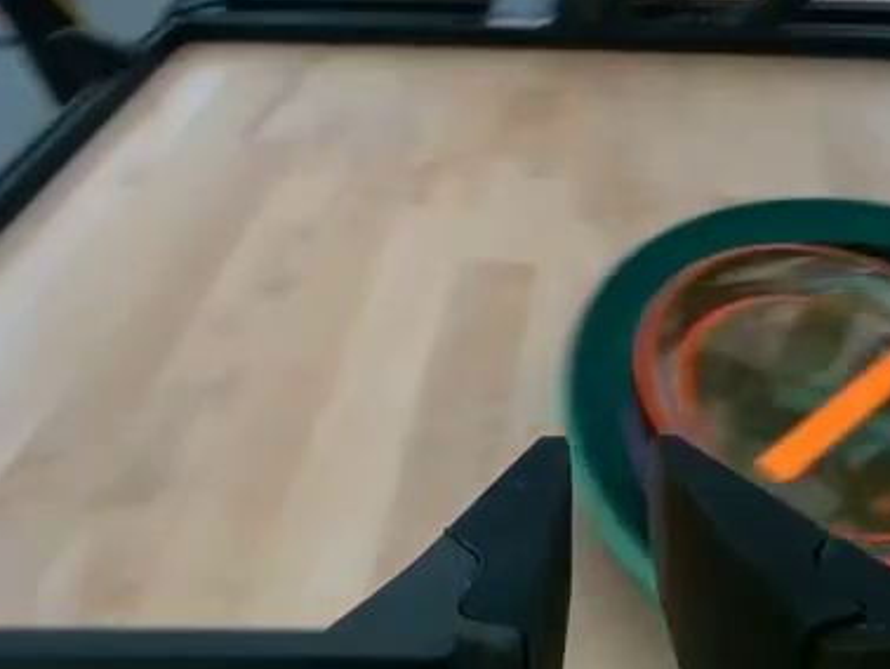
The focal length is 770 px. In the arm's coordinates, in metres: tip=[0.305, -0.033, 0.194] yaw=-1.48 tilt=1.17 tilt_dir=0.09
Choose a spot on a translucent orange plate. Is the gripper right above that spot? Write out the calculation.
Translucent orange plate: at (837, 399)
Going straight down, the gripper lands: below the image
Gap right in the image ≈ 0.108 m
Gap up in the image ≈ 0.135 m
Image right, in the arm's axes = (cos(yaw), sin(yaw)) = (cos(-1.48), sin(-1.48)) = (0.091, -0.996)
Image up, in the arm's axes = (-sin(yaw), cos(yaw)) = (0.996, 0.091)
Move = gap right × image right + gap up × image up = 0.108 × (0.091, -0.996) + 0.135 × (0.996, 0.091) = (0.144, -0.095) m
Goal = tip + move = (0.305, -0.033) + (0.144, -0.095) = (0.449, -0.128) m
Distance to move = √(0.144² + (-0.095)²) = 0.173 m
Lined up (within 0.02 m)? 0.173 ≥ 0.02, so no
